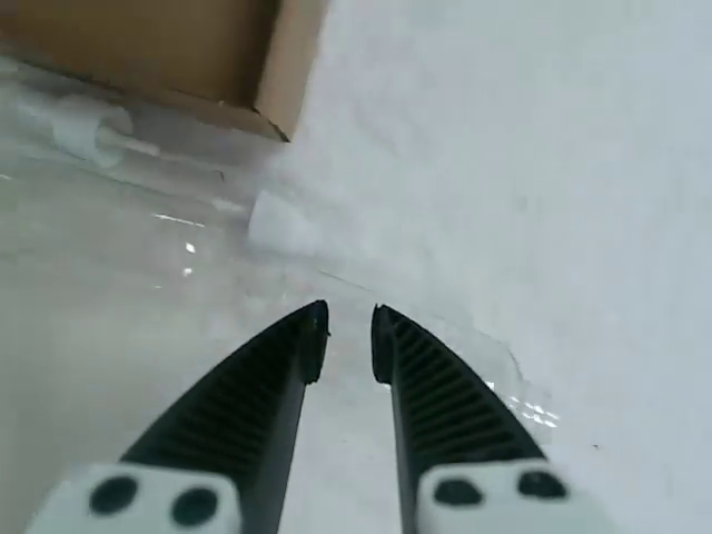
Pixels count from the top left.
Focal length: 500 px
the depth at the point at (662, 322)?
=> 21.0cm
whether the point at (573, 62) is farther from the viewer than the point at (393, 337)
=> Yes
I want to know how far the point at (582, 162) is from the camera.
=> 20.7cm
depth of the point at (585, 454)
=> 21.4cm
